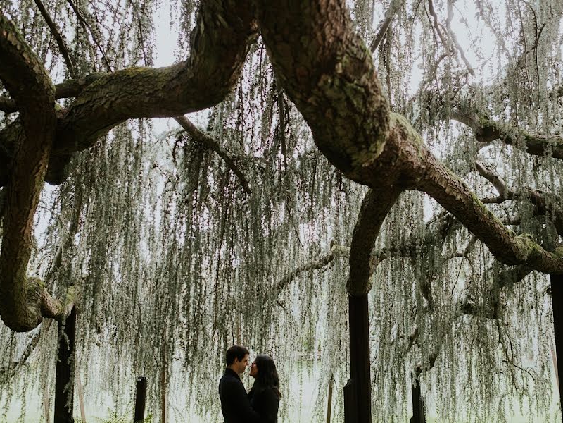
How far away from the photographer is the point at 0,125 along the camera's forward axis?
174cm

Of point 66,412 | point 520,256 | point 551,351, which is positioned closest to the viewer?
point 520,256

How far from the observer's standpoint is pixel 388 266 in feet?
9.70

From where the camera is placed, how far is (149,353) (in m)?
2.01

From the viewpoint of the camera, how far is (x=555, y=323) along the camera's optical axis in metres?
2.74

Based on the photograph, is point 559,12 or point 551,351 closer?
point 559,12

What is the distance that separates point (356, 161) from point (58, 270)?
141cm

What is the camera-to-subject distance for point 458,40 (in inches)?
83.0

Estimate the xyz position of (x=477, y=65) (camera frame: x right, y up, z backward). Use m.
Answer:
(0.75, 0.56, -1.95)

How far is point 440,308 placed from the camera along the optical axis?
9.35ft

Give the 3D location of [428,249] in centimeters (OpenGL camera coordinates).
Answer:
(81, -21, -280)

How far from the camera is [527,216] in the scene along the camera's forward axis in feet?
8.86

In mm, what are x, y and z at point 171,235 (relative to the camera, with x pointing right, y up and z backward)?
(-422, -90, -1968)

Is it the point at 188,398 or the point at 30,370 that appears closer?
the point at 188,398

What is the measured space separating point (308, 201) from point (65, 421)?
1884 millimetres

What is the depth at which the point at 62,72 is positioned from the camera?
67.7 inches

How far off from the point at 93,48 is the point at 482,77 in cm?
145

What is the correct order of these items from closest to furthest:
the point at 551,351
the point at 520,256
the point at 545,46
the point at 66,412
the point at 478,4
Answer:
the point at 478,4 < the point at 545,46 < the point at 520,256 < the point at 66,412 < the point at 551,351

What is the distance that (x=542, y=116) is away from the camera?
6.79 feet

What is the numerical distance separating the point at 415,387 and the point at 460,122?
8.16ft

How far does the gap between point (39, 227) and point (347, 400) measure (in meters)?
1.66

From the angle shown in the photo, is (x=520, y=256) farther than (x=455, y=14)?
Yes

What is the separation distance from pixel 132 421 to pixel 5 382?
1.82 metres
